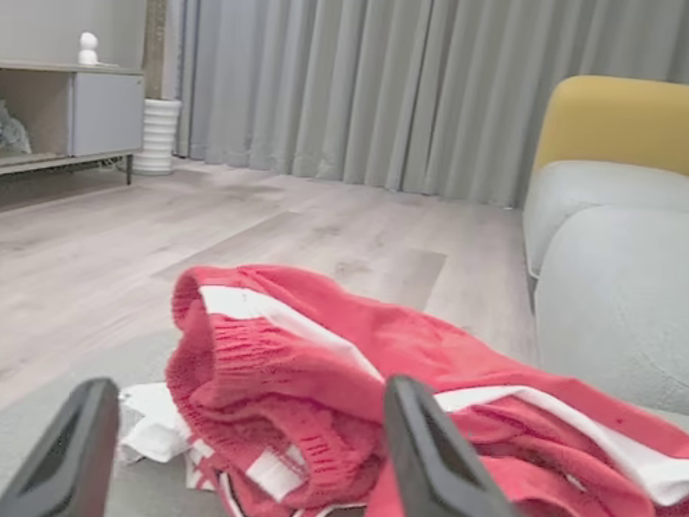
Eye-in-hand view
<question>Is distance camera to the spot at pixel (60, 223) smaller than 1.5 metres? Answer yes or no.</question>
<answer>No</answer>
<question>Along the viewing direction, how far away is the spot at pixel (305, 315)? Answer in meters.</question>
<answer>0.28 metres</answer>
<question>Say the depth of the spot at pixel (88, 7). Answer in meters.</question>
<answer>3.08 metres</answer>
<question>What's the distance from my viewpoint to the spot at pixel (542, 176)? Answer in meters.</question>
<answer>2.59 metres</answer>
